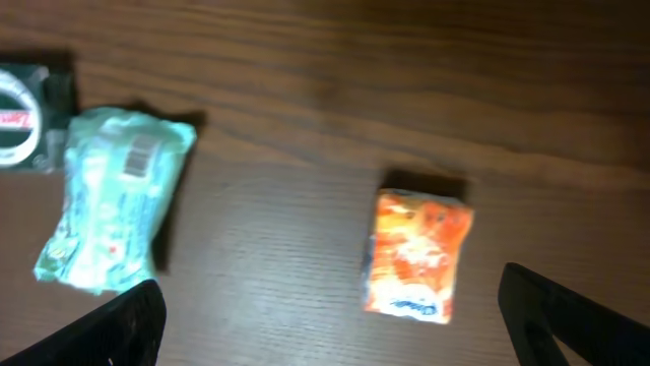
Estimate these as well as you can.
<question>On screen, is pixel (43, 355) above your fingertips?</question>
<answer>no</answer>
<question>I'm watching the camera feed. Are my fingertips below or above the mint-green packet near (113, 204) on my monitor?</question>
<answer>below</answer>
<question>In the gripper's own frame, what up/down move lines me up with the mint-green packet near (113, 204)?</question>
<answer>0.020m down</answer>
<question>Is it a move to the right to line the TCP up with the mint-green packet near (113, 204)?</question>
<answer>no</answer>
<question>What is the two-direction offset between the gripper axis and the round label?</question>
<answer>0.173m to the left; 0.034m up</answer>
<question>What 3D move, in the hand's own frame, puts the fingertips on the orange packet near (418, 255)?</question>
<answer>0.054m to the right; 0.044m down; 0.080m forward</answer>
